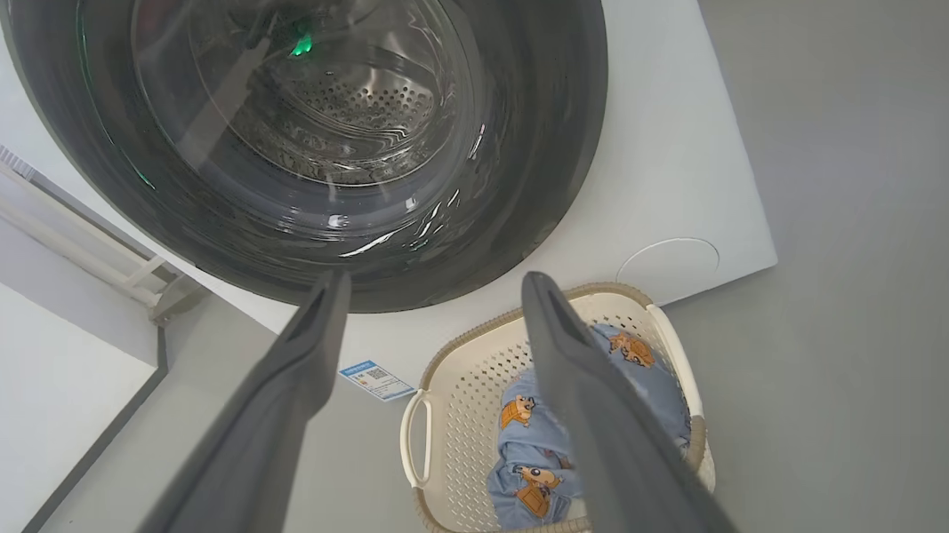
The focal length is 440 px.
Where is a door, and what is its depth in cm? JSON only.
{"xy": [565, 71], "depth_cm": 30.6}
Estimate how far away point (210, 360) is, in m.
1.417
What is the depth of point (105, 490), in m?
1.338
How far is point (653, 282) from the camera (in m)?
0.511
